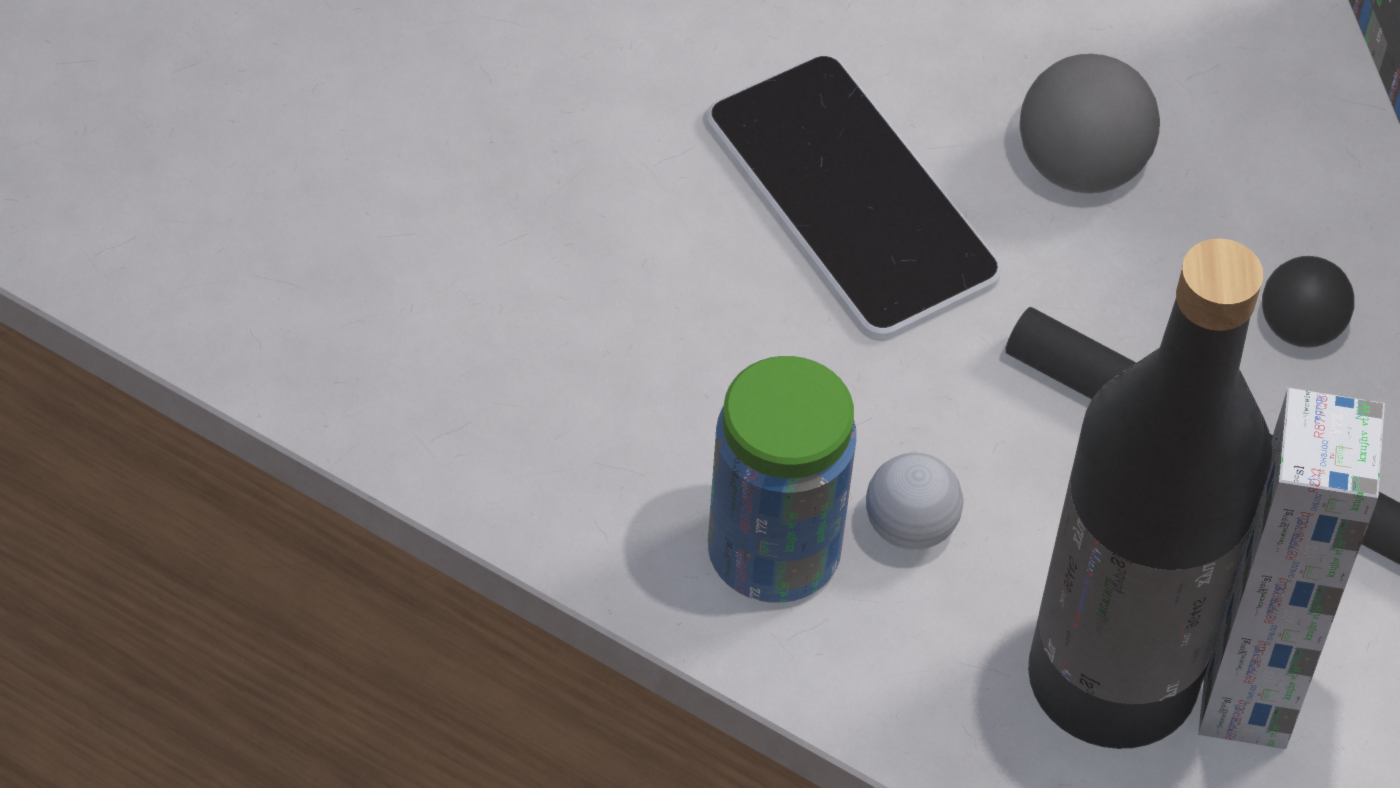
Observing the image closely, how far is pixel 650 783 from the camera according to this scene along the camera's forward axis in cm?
231.7

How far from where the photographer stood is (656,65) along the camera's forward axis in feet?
5.736

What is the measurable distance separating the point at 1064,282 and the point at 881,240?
89mm

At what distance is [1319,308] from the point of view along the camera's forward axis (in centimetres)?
163.5

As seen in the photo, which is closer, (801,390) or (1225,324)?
(1225,324)

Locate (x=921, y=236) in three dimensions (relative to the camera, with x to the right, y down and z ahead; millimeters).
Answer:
(105, -75, 1685)

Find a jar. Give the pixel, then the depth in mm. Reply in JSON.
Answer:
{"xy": [781, 479], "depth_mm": 1495}

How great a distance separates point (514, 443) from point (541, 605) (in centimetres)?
8.3

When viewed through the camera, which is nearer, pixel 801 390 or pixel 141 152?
pixel 801 390

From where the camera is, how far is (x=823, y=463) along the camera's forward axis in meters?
1.490

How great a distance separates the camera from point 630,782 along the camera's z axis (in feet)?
7.601

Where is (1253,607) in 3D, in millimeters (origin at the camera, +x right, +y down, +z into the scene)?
(227, 88, 1456)

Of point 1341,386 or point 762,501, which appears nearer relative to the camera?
point 762,501

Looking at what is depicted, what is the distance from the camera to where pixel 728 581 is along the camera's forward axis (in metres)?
1.573

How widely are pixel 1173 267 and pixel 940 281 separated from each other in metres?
0.114

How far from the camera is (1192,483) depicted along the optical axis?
1.380 metres

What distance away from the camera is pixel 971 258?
66.10 inches

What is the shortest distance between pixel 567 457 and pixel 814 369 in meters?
0.160
